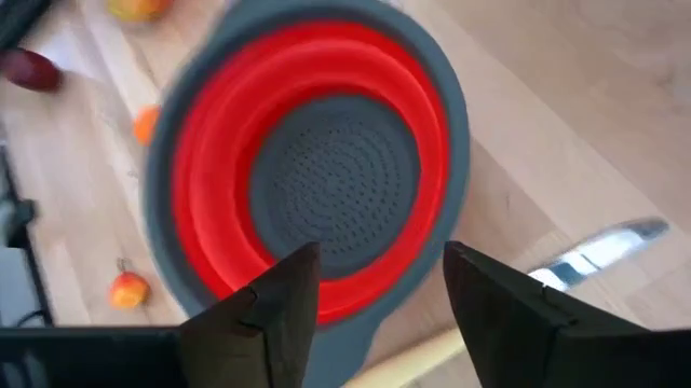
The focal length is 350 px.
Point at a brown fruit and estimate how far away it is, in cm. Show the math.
Position in the image: (27, 68)
Edge pixels: (25, 88), (35, 52)
Apparent size = √((35 − 25)² + (88 − 52)²) = 37 px
Actual size ≈ 4.2 cm
Depth = focal length × actual size ÷ apparent size = 350 × 4.2 ÷ 37 = 39.7 cm
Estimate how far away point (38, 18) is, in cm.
45.0
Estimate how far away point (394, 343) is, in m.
0.228
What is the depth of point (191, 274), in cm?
20.8
